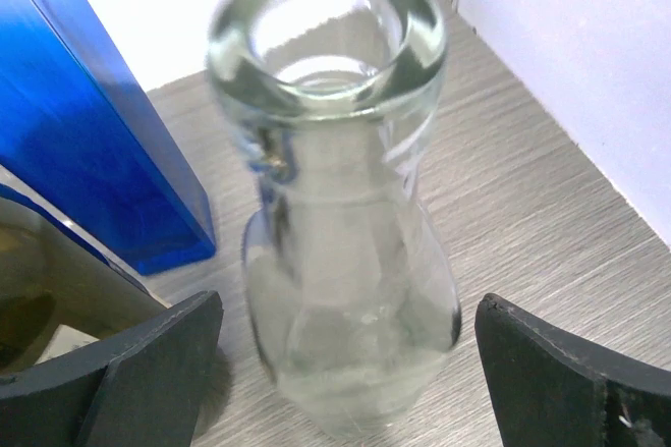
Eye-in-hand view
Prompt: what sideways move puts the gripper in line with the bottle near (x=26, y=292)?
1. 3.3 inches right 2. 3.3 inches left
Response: 2

